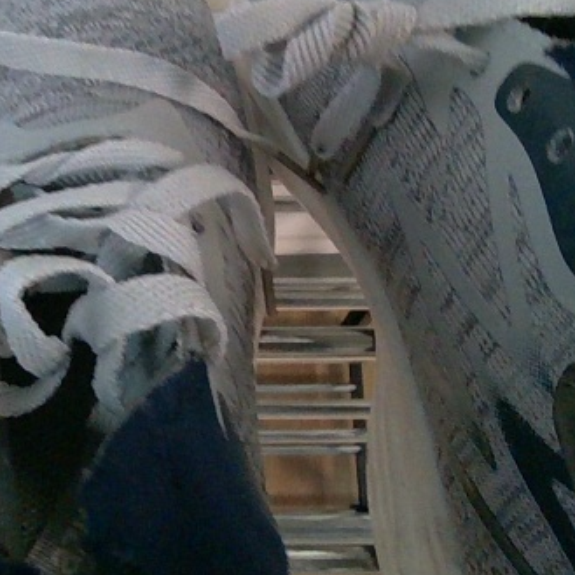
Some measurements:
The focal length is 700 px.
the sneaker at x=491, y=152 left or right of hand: right
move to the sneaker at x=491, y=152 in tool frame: 4.0 cm right; 2.2 cm up; 3.3 cm forward
